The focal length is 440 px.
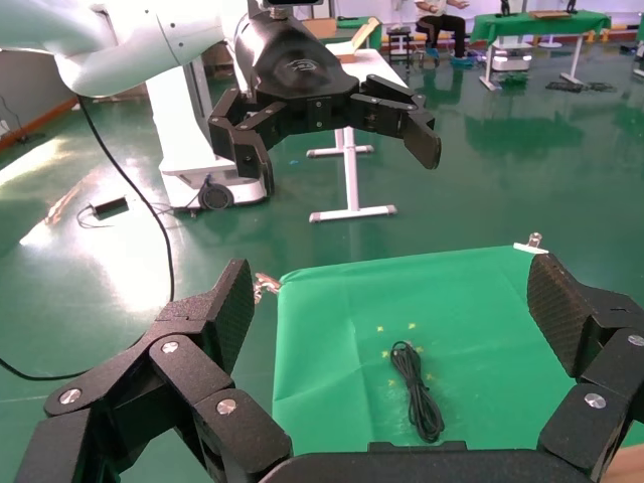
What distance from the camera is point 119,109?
420.6cm

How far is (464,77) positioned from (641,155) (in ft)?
6.803

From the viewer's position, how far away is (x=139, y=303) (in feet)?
5.980

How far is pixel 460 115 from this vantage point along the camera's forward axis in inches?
132.33

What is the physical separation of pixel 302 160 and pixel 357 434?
7.391 ft

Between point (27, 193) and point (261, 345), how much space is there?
84.16 inches

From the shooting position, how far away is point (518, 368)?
2.784 feet

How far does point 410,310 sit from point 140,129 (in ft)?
10.820

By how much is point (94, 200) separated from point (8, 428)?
150.7 cm

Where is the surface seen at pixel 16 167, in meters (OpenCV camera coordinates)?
(-2.047, -0.497, 3.140)

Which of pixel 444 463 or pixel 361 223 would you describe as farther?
pixel 361 223

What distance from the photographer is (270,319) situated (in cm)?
156.4

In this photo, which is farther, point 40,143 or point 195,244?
point 40,143

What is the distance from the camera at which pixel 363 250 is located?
1.961 meters

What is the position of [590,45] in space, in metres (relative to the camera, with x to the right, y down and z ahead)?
(3.363, -2.462, 5.209)

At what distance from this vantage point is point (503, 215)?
6.840 ft

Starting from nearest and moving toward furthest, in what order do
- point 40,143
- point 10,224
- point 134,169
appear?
1. point 10,224
2. point 134,169
3. point 40,143

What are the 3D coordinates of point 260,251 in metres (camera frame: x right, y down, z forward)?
(-0.275, 0.044, 2.027)

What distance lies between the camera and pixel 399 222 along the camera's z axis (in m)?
2.123

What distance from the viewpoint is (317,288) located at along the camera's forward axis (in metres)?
1.127

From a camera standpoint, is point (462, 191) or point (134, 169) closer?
point (462, 191)

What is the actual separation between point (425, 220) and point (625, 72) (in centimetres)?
358.9

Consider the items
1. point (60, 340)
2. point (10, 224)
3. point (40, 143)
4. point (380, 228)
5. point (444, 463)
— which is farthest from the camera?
point (40, 143)
